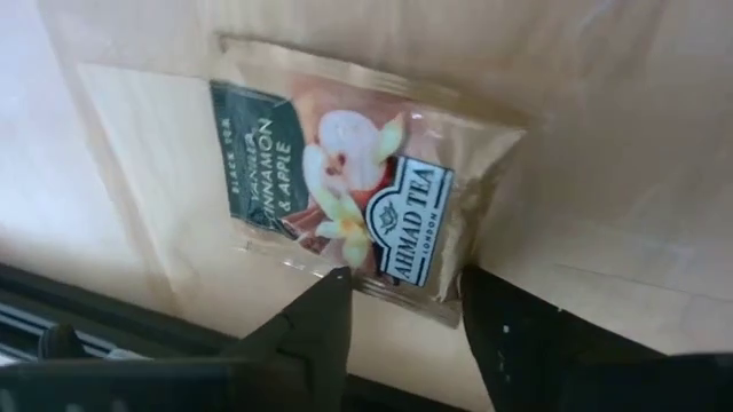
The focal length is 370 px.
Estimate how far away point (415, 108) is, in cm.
7.6
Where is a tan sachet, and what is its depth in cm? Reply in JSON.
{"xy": [364, 152], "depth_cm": 8.5}
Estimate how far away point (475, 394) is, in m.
0.13
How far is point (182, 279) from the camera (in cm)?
14.8
